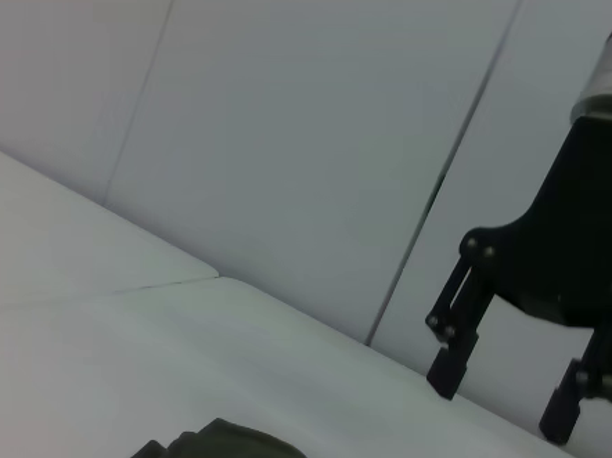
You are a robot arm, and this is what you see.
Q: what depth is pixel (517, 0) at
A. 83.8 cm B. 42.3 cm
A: A
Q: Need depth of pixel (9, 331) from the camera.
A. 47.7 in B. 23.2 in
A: B
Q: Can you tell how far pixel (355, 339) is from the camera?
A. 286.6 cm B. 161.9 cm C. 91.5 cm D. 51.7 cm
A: C
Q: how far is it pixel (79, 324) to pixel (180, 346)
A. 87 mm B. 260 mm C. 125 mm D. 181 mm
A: A
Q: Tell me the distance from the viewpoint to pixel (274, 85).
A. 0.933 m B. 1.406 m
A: A
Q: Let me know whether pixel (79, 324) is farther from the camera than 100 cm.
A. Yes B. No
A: B
